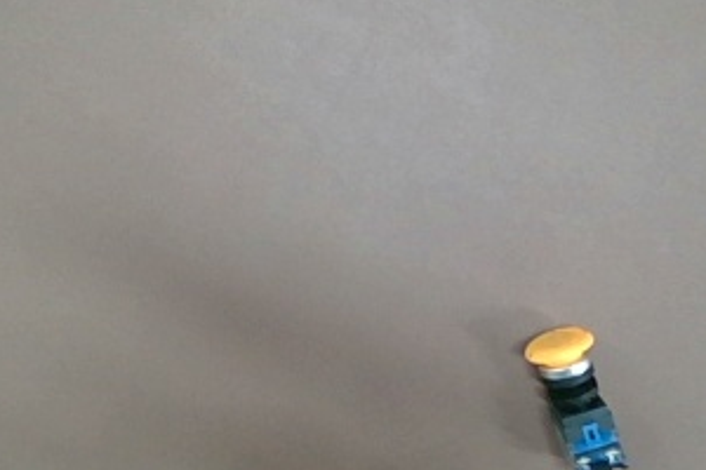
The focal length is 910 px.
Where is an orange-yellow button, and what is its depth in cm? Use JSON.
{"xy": [561, 348], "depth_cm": 50.2}
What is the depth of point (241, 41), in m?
0.533
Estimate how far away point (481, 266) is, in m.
0.534
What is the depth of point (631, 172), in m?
0.525
